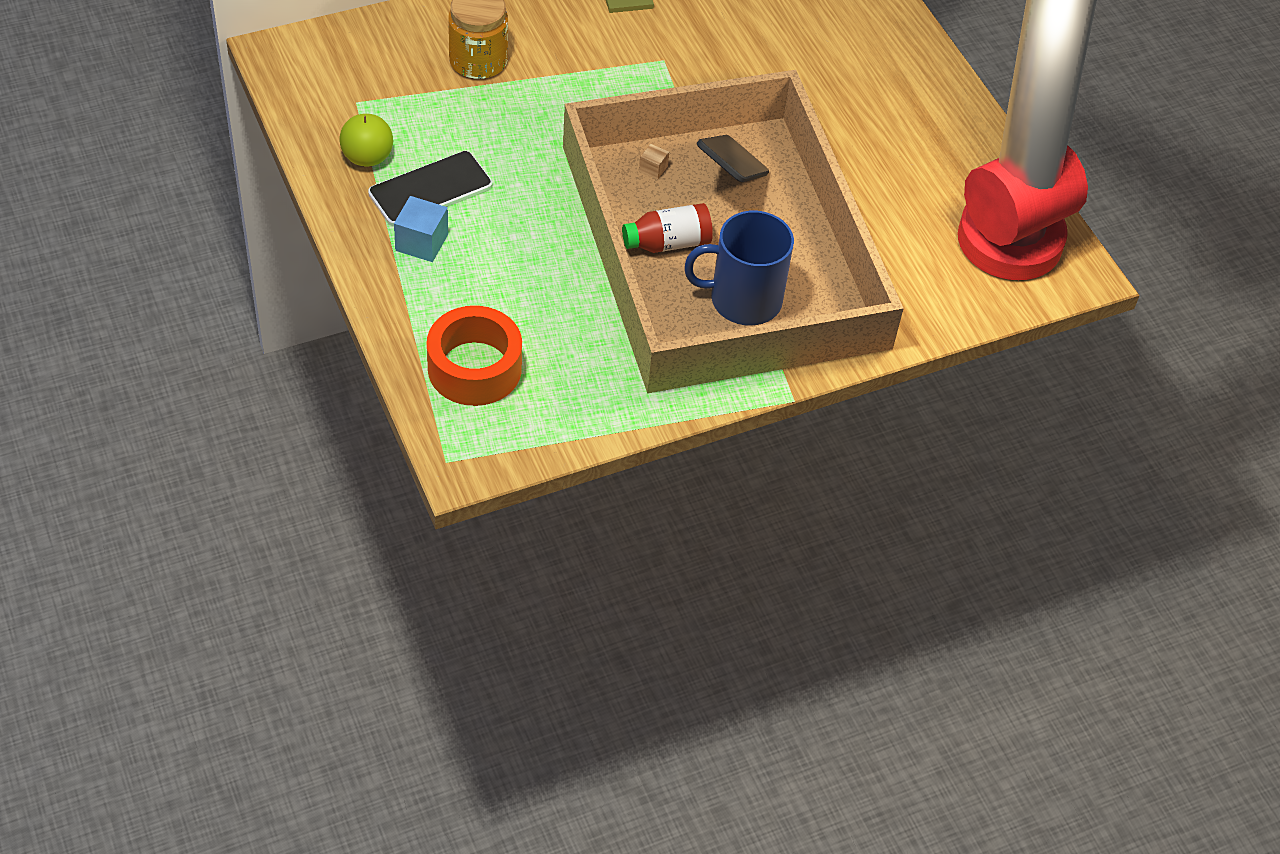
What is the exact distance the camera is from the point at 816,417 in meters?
3.074

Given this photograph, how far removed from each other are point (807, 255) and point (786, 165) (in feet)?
0.494

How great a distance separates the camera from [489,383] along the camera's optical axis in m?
2.203

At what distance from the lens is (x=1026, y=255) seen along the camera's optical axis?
237.3cm

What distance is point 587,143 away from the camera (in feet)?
7.817

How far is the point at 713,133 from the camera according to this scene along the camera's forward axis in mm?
2507

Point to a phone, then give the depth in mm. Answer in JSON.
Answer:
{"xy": [432, 184], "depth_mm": 2418}

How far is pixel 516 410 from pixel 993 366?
1.167 m

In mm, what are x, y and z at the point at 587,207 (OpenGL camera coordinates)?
(-64, 267, -2398)

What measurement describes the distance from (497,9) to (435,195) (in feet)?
0.868

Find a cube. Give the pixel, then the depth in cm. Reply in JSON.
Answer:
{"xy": [421, 228], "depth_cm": 232.0}

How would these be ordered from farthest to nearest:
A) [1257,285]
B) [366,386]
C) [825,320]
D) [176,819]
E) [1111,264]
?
[1257,285], [366,386], [176,819], [1111,264], [825,320]

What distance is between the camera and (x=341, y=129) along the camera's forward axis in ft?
7.927

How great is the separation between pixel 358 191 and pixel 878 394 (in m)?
1.028

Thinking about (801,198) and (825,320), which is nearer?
(825,320)

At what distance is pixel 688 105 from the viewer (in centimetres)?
246.6

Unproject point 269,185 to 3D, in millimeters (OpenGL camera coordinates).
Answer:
(-526, 343, -2799)

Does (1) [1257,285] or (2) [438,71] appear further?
(1) [1257,285]

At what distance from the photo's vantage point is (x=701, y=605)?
112.47 inches
